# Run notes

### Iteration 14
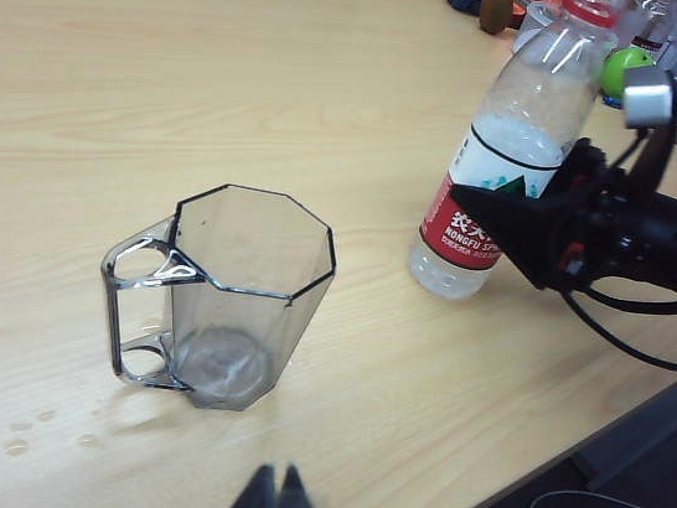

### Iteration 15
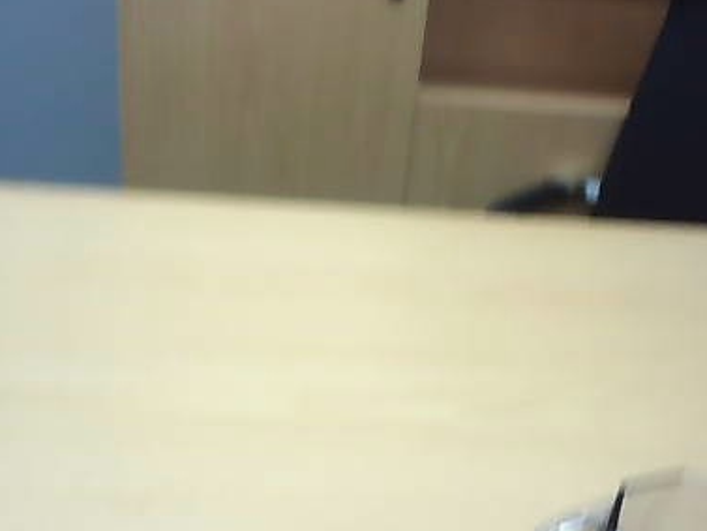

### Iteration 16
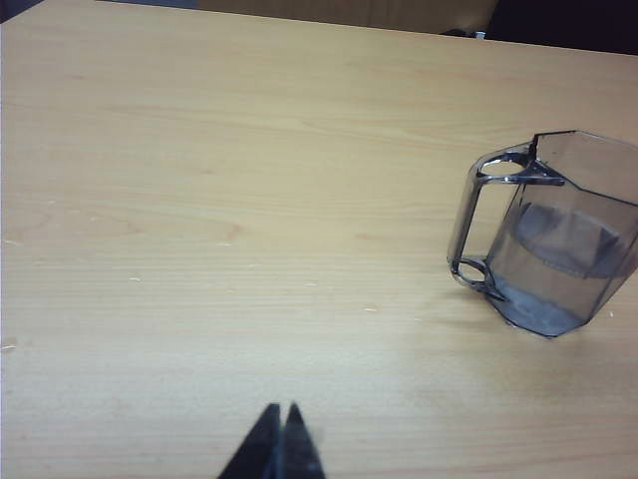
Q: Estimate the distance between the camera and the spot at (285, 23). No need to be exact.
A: Approx. 32 inches
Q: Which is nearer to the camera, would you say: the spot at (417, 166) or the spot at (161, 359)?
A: The spot at (161, 359)
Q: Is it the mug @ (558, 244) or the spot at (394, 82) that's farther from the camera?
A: The spot at (394, 82)
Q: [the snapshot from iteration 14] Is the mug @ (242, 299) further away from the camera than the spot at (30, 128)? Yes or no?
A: No
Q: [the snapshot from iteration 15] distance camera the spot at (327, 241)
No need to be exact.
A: Approx. 35 inches
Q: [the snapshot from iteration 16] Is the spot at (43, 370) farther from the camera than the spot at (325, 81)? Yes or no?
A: No
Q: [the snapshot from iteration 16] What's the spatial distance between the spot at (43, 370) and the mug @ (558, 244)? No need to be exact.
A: Approx. 11 inches
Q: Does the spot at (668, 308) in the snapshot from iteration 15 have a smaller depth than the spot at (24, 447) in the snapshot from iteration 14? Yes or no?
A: No
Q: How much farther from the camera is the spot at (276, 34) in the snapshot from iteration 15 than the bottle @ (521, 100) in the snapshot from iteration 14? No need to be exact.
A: 45 inches
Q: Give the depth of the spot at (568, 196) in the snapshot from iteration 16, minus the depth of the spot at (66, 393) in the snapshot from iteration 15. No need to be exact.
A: -13 inches
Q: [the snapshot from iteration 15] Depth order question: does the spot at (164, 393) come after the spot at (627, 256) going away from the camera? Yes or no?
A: No
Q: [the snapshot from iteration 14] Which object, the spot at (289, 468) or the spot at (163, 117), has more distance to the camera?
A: The spot at (163, 117)
